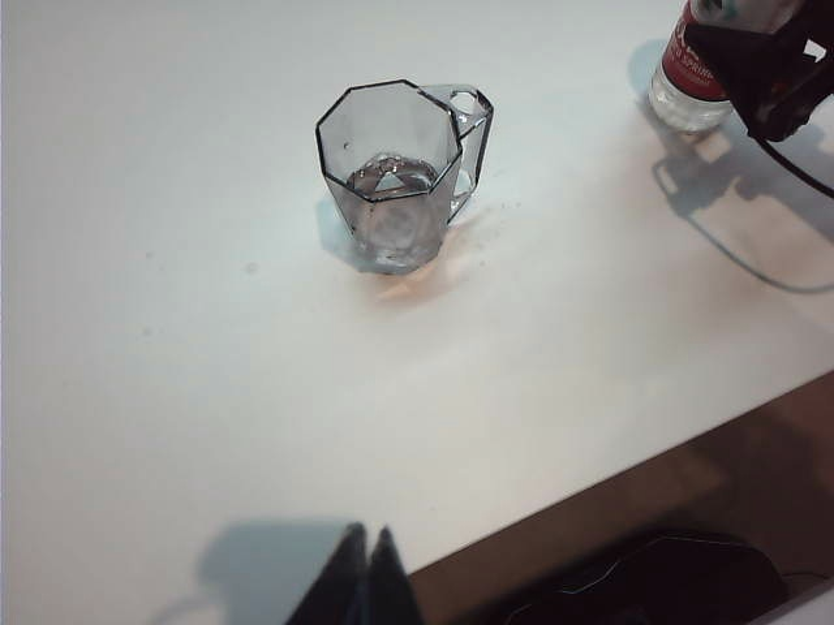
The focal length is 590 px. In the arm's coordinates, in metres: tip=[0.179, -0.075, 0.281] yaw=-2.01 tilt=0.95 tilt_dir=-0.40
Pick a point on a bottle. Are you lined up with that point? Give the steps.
Bottle: pixel (687, 98)
Going straight down, the gripper lands at: (426, 581)
Gap right in the picture ≈ 0.177 m
Gap up in the picture ≈ 0.314 m
Picture right, in the arm's axes = (cos(yaw), sin(yaw)) = (cos(-2.01), sin(-2.01)) = (-0.425, -0.905)
Picture up, in the arm's axes = (-sin(yaw), cos(yaw)) = (0.905, -0.425)
Move = gap right × picture right + gap up × picture up = 0.177 × (-0.425, -0.905) + 0.314 × (0.905, -0.425) = (0.209, -0.294) m
Goal = tip + move = (0.179, -0.075) + (0.209, -0.294) = (0.388, -0.369) m
Distance to move = √(0.209² + (-0.294)²) = 0.361 m
Lined up (within 0.02 m)? 0.361 ≥ 0.02, so no
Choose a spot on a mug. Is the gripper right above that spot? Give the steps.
Mug: pixel (400, 143)
Going straight down, the gripper lands at: (426, 581)
Gap right in the picture ≈ -0.020 m
Gap up in the picture ≈ 0.249 m
Picture right, in the arm's axes = (cos(yaw), sin(yaw)) = (cos(-2.01), sin(-2.01)) = (-0.425, -0.905)
Picture up, in the arm's axes = (-sin(yaw), cos(yaw)) = (0.905, -0.425)
Move = gap right × picture right + gap up × picture up = -0.020 × (-0.425, -0.905) + 0.249 × (0.905, -0.425) = (0.234, -0.088) m
Goal = tip + move = (0.179, -0.075) + (0.234, -0.088) = (0.413, -0.163) m
Distance to move = √(0.234² + (-0.088)²) = 0.250 m
Lined up (within 0.02 m)? 0.250 ≥ 0.02, so no
